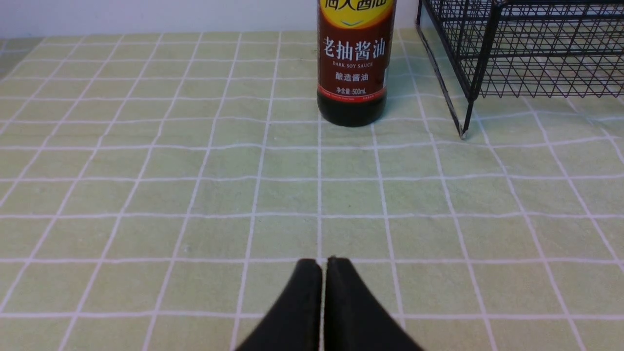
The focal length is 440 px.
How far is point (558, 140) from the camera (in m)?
0.38
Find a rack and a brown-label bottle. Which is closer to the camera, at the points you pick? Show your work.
Rack: at (532, 48), depth ≈ 49.9 cm
Brown-label bottle: at (356, 21), depth ≈ 33.3 cm
Depths: 33.3 < 49.9
Answer: brown-label bottle
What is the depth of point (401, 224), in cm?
31.9
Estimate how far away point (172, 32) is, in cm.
55.3
